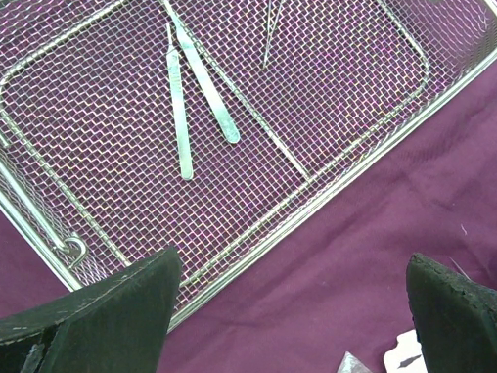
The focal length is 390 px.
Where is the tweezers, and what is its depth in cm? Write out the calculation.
Location: (222, 116)
Endpoints: (166, 0), (236, 142)
Apparent size = sqrt((236 - 166)**2 + (142 - 0)**2) = 158 px
Actual size ~ 13.2 cm
Depth = focal length * actual size / apparent size = 390 * 13.2 / 158 = 32.6 cm
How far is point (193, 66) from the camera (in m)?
0.305
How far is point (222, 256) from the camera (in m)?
0.299
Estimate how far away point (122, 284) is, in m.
0.106
